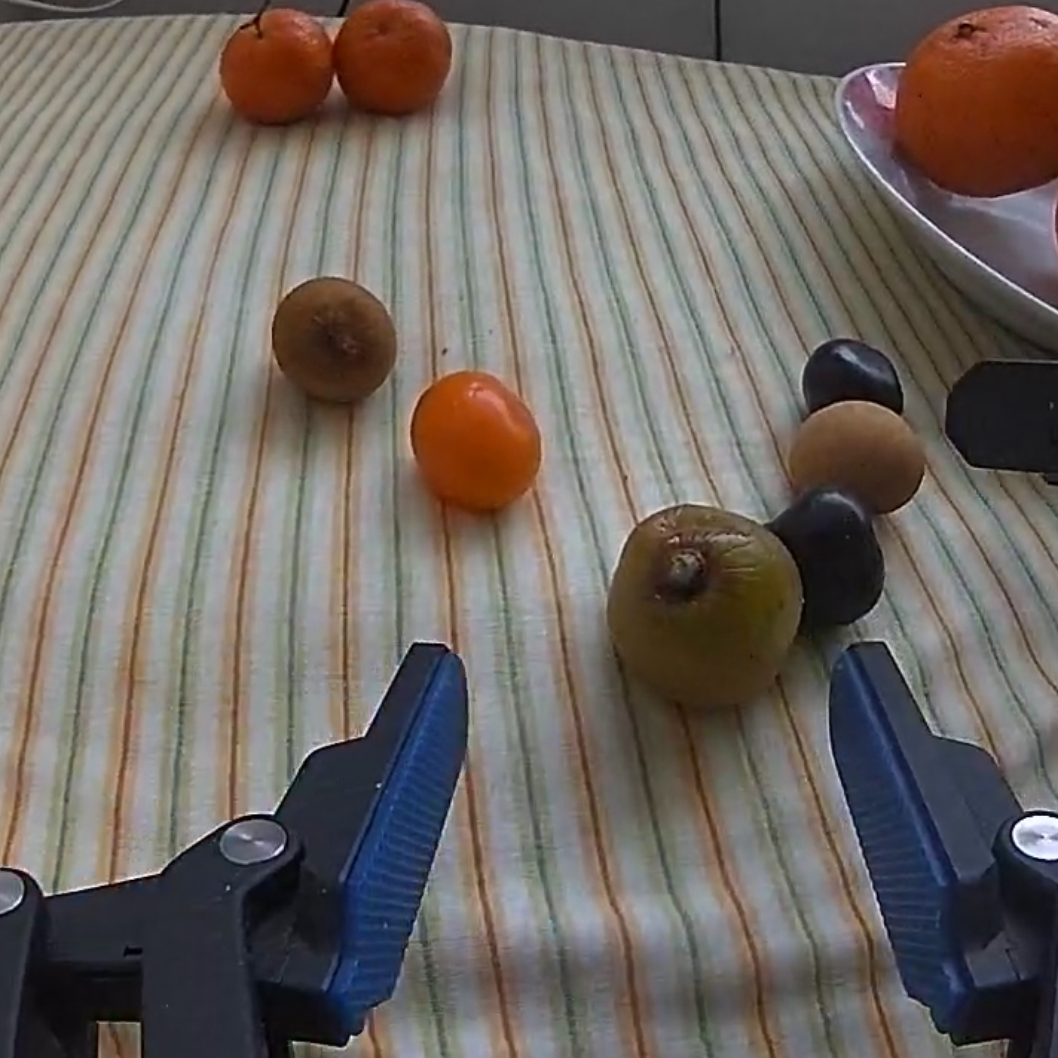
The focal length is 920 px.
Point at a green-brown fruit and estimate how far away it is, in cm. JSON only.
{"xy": [705, 592], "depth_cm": 13.4}
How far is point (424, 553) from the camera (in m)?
0.160
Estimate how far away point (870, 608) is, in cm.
16.0
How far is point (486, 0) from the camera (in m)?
0.458
